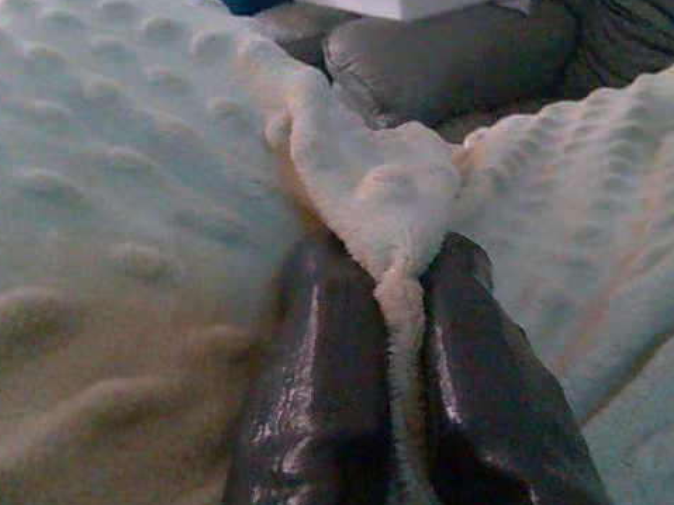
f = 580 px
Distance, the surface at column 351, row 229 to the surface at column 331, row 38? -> Roughly 91.9 cm.
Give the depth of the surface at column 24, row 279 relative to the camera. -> I'd say 7.4 cm.
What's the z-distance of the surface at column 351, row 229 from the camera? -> The surface at column 351, row 229 sits about 8.2 cm away.
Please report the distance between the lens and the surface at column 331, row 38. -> 93.1 cm.
